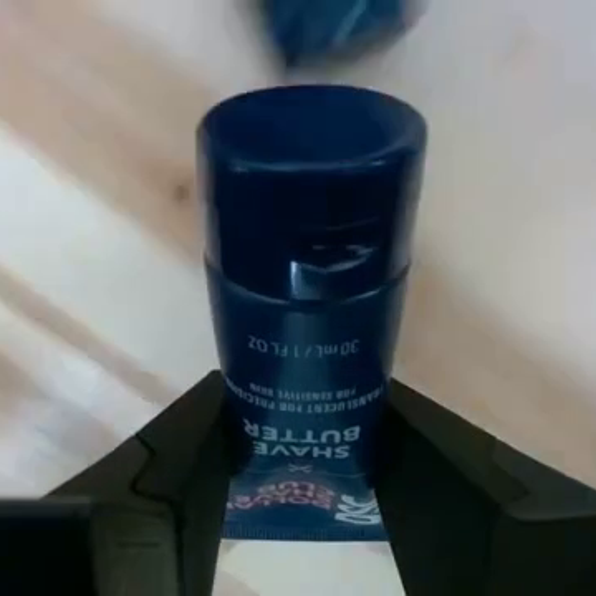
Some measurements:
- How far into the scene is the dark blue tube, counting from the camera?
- Close to 2.5 inches.
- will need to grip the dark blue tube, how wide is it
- Roughly 1.1 inches.
